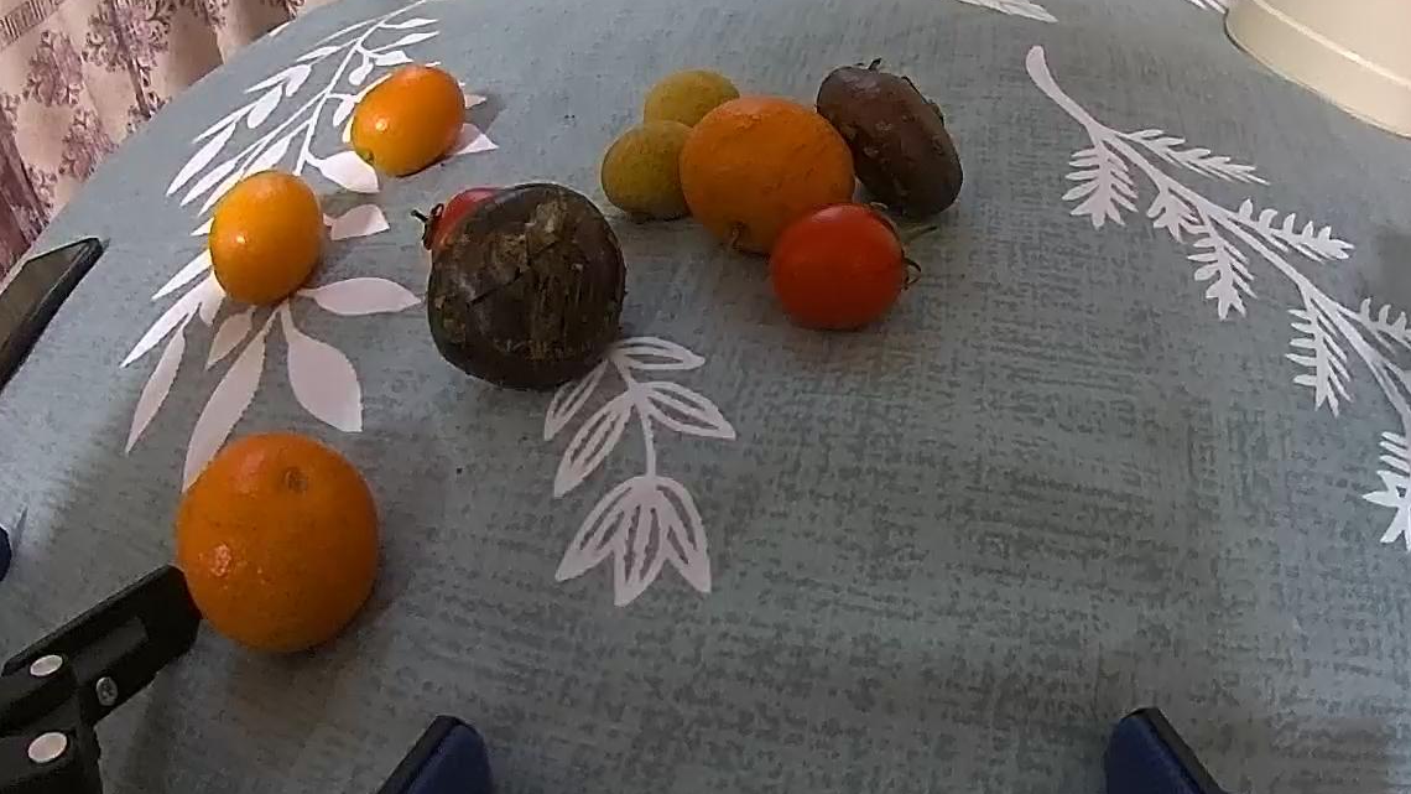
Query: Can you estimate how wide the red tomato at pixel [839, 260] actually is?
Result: 2.7 cm
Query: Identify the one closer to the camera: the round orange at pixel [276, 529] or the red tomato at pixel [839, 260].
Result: the round orange
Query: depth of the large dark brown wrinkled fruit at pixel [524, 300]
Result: 13.7 cm
